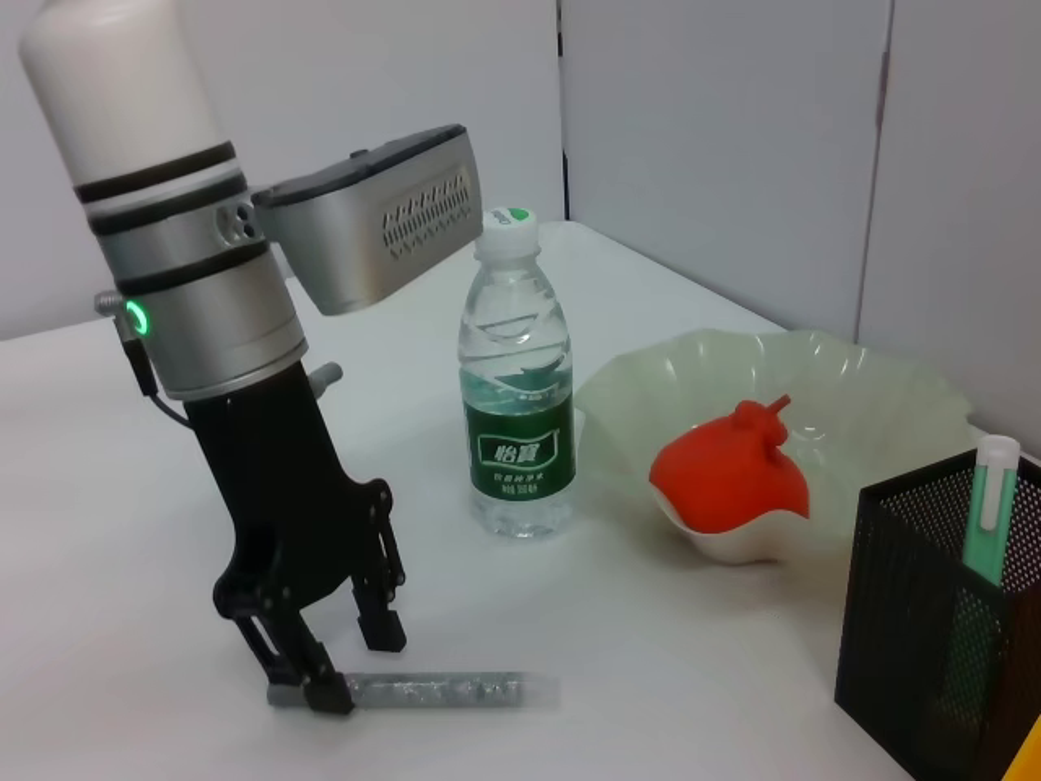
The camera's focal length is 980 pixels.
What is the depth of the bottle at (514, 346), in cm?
53.3
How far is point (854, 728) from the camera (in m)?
0.416
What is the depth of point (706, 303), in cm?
81.5
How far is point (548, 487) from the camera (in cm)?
52.7
